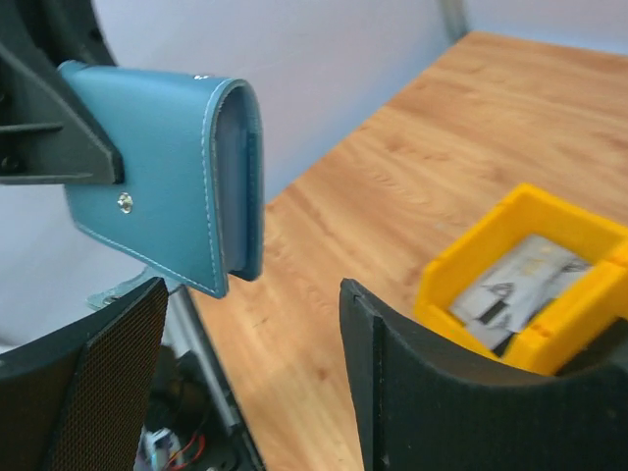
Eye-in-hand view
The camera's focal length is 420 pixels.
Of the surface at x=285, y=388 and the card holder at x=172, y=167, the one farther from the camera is the surface at x=285, y=388.
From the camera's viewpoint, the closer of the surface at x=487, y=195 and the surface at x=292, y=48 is the surface at x=487, y=195.
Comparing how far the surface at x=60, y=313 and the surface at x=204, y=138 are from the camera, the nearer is the surface at x=204, y=138.
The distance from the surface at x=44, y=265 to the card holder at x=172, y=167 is 668 mm.
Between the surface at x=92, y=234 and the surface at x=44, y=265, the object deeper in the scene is the surface at x=44, y=265.
